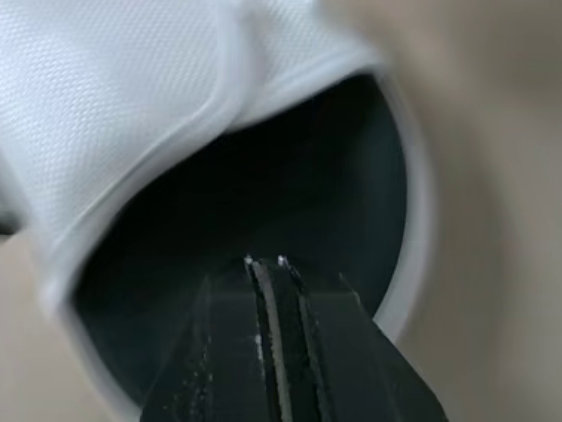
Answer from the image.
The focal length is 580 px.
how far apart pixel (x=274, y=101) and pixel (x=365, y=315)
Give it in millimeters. 60 millimeters
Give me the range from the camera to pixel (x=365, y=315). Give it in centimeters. 7.1 centimeters
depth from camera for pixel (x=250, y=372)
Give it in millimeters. 61 millimeters
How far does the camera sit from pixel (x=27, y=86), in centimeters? 11.4 centimeters
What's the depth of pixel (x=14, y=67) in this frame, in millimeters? 117 millimeters
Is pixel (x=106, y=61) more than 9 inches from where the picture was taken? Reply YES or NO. NO
